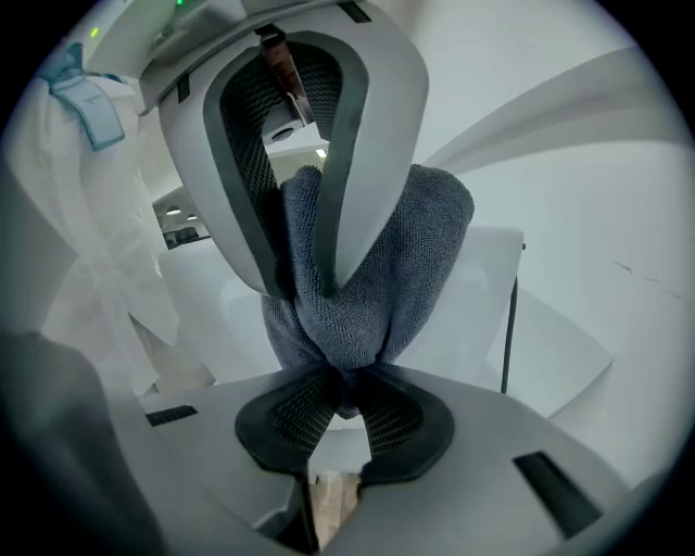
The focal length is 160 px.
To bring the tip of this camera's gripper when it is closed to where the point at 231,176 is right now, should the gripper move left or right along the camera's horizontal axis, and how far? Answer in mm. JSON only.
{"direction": "left", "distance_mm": 40}

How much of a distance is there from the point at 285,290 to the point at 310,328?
1.09 inches

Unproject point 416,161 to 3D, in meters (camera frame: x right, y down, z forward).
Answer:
(0.641, -1.119, 1.260)

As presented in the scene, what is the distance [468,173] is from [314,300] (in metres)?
1.236

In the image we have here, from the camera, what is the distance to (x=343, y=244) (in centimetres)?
6.2

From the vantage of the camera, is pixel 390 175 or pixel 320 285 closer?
pixel 390 175

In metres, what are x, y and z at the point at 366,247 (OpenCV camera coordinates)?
(0.008, -0.014, 0.064)

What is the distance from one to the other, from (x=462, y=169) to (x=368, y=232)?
1.287m

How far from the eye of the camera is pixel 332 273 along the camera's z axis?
6.8cm

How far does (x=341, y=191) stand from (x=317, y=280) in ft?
0.168

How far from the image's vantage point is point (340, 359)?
0.097m

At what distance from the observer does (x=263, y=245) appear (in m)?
0.064

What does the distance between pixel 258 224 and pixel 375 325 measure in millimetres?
82

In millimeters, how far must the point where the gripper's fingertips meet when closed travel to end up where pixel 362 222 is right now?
90

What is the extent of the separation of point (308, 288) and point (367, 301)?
0.035m

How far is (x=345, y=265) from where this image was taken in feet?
0.220

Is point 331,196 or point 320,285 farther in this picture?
point 320,285

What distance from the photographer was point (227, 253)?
0.065 m

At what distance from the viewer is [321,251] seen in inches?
2.50

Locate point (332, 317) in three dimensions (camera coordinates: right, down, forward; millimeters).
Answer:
(-9, 21, 93)

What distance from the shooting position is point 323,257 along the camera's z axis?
0.213 ft

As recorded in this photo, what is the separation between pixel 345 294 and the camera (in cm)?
9.2

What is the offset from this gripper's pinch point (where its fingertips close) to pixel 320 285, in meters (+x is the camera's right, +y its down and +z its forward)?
(-0.008, -0.051, -0.015)

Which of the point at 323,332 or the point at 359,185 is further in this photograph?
the point at 323,332
